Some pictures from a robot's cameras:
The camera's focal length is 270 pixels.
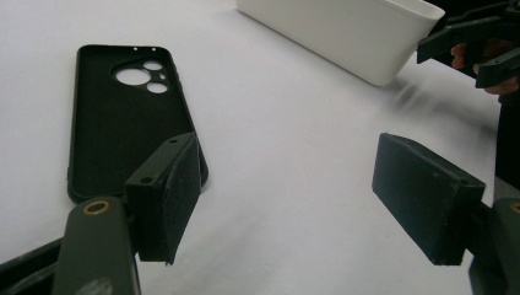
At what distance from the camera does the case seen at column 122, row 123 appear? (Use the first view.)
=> 19.5cm
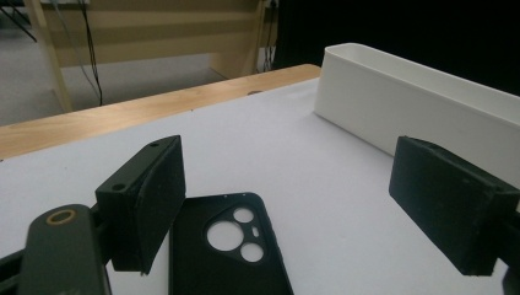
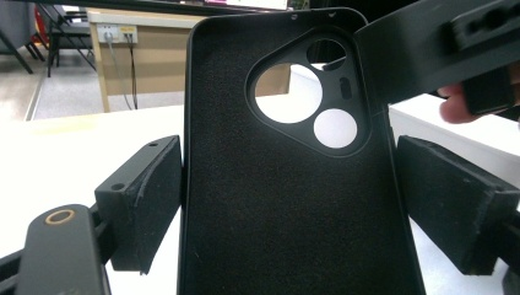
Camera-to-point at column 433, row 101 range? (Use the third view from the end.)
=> 36.2cm
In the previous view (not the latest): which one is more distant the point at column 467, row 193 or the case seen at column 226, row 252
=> the case seen at column 226, row 252
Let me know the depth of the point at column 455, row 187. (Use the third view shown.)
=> 7.1cm
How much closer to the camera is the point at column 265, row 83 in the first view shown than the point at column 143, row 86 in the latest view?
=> 111.5cm
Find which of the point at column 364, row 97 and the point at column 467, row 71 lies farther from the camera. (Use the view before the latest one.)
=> the point at column 467, row 71
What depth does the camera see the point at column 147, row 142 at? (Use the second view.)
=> 29.8cm
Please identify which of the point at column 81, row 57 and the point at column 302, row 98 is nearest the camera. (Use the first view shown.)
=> the point at column 81, row 57
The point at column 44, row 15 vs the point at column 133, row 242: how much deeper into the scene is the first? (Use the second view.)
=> 99.0cm
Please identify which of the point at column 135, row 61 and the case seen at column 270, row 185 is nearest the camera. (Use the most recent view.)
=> the case seen at column 270, row 185
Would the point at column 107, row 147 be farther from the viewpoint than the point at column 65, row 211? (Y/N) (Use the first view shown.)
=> Y
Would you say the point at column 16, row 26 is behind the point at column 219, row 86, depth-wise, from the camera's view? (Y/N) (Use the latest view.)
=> Y
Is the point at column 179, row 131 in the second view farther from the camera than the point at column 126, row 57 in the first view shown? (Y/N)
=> Y
